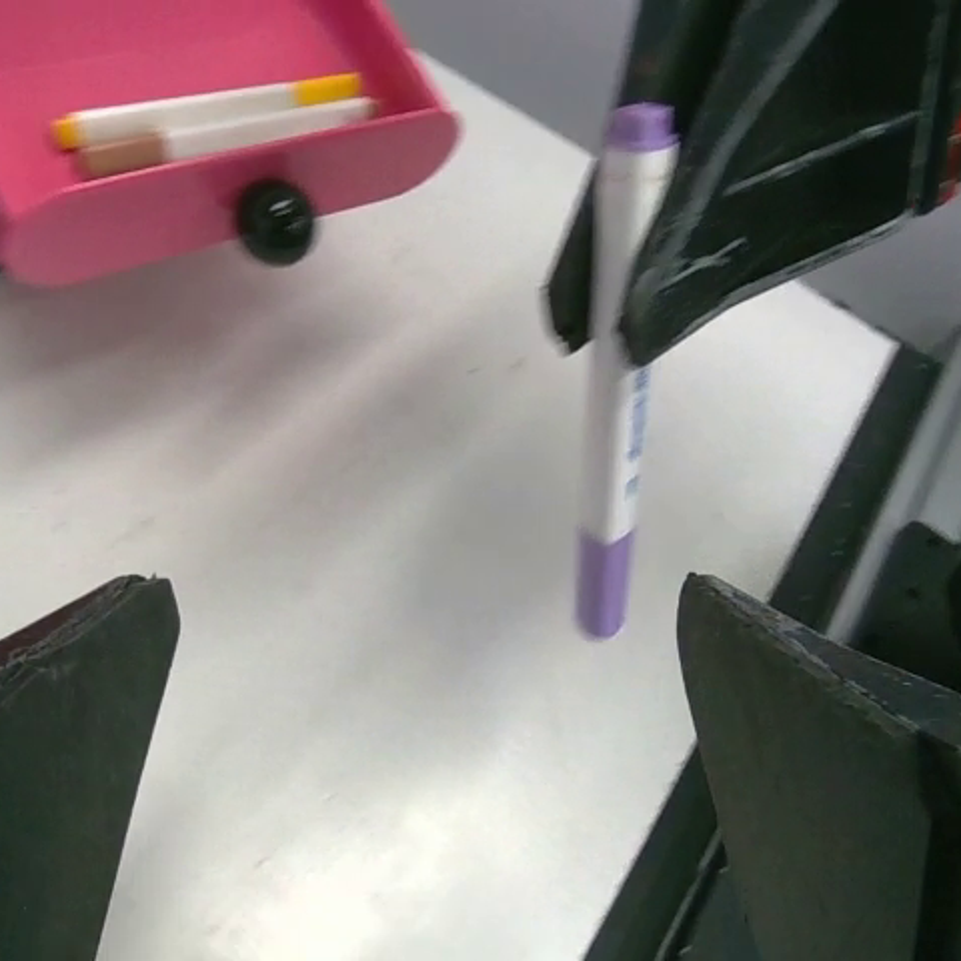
[request] Which thirds line could the yellow cap seen at <333, 89> reach without crossing the centre of the frame: right or left?
[reply] left
[request] If the robot grabbed at the view's centre and missed the yellow cap seen at <333, 89>, which way should the next attempt move, right or left?
[reply] left
[request] Say someone nudges the black knob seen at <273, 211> straight toward the middle of the picture. Would it slide left or right?
[reply] right
